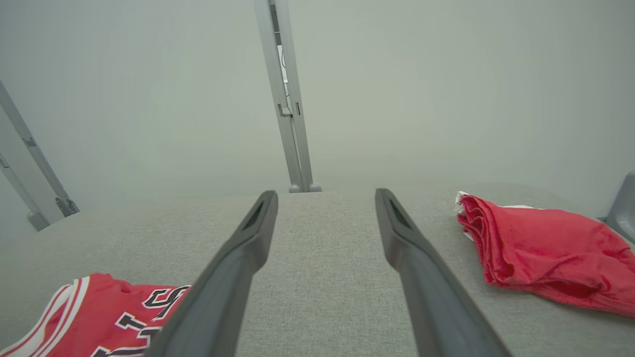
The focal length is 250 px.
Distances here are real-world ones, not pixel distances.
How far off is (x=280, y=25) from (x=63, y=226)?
0.674 metres

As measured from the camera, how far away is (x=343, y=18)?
0.584m

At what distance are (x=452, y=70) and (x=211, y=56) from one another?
63.6 centimetres

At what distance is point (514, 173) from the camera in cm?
69.2

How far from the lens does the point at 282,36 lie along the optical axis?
617 mm

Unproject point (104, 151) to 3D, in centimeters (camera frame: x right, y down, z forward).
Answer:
(-76.5, -9.2, 85.8)

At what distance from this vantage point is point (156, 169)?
86.2cm

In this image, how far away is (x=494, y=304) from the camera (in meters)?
0.232

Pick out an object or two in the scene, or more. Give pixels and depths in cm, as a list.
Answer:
- jersey (94, 317): 22.8 cm

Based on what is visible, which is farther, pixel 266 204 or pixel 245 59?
pixel 245 59

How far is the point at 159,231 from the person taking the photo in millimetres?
417

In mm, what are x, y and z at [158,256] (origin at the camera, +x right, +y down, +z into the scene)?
(-233, 116, 353)

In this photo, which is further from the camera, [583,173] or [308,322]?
[583,173]

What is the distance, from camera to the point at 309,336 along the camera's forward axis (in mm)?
228

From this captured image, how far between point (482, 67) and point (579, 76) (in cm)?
23.8

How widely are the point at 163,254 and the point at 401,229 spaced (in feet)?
1.262

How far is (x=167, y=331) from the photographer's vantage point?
54mm
